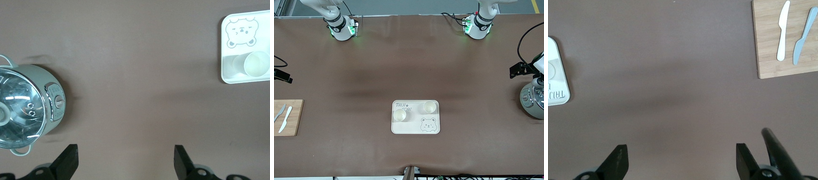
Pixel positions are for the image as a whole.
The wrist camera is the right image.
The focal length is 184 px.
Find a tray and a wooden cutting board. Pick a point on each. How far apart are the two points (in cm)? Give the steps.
Tray: at (552, 59), depth ≈ 57.9 cm
Wooden cutting board: at (768, 40), depth ≈ 54.8 cm
Offset across the image ≈ 67.6 cm
Depth offset = 57.9 - 54.8 = 3.1 cm
Straight-line distance = sqrt(offset across the image^2 + depth offset^2) = sqrt(67.6^2 + 3.1^2) = 67.7 cm
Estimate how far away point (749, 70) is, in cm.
58.0
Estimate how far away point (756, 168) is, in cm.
11.3
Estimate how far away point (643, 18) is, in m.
0.554
